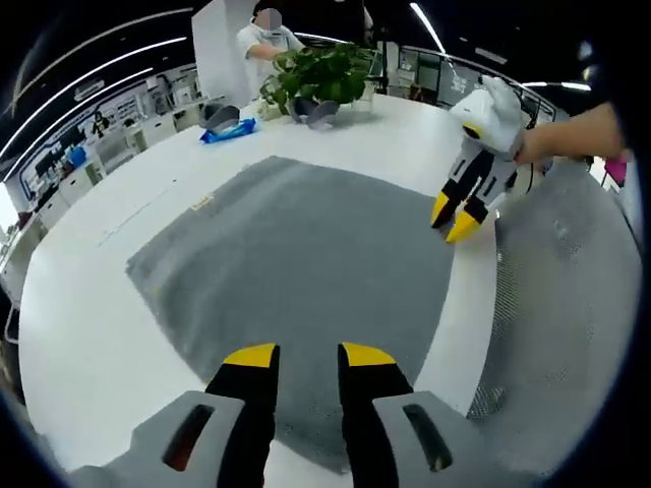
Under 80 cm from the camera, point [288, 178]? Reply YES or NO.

YES

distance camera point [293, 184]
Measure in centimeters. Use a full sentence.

The distance between the lens and point [293, 184] is 32.9 cm.

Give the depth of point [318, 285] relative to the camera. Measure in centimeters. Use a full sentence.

In camera coordinates, point [318, 285] has a depth of 20.2 cm.

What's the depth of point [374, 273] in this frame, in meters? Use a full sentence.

Point [374, 273] has a depth from the camera of 0.210 m.

